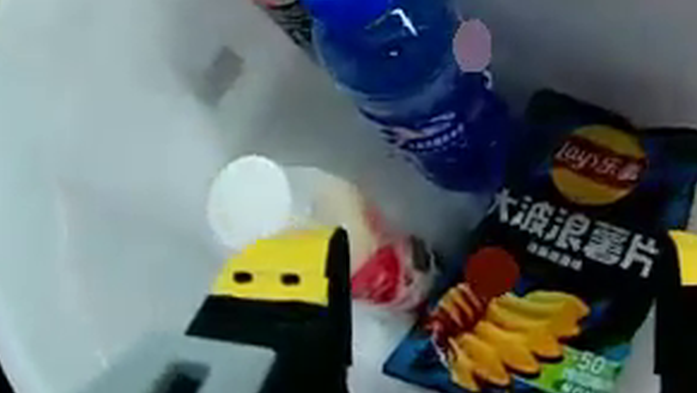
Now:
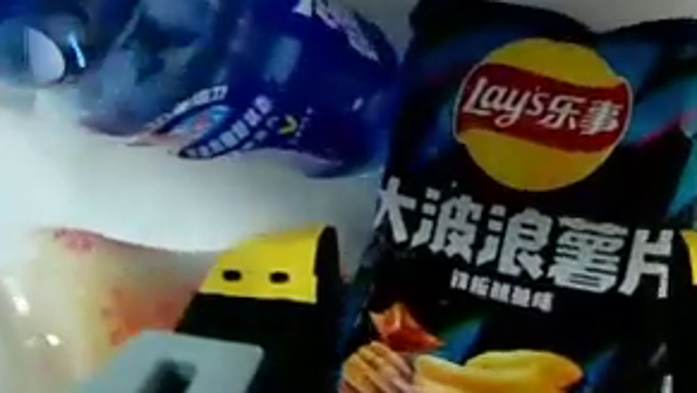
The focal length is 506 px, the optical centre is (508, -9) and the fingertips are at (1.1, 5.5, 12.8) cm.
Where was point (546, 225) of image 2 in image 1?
[587, 223]
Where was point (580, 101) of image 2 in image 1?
[620, 162]
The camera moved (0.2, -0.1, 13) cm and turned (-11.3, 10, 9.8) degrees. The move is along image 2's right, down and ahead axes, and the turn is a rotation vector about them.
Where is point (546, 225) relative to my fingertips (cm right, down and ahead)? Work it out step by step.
In image 1: (587, 223)
Lens distortion: too large to triangulate
Depth by eye ~ 13.3 cm
Right of the camera ~ 1.1 cm
Down from the camera ~ 6.7 cm
From the fingertips = (right, down, depth) - fingertips = (1.1, 6.7, 13.3) - (1.1, 5.5, 12.8) = (0.0, 1.2, 0.5) cm
Between the fingers? maybe
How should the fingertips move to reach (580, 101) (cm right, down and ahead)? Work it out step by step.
In image 1: (620, 162)
Lens distortion: too large to triangulate
Depth by eye ~ 15.0 cm
Right of the camera ~ 2.2 cm
Down from the camera ~ 3.4 cm
From the fingertips = (right, down, depth) - fingertips = (2.2, 3.4, 15.0) - (1.1, 5.5, 12.8) = (1.1, -2.1, 2.2) cm
Between the fingers? no
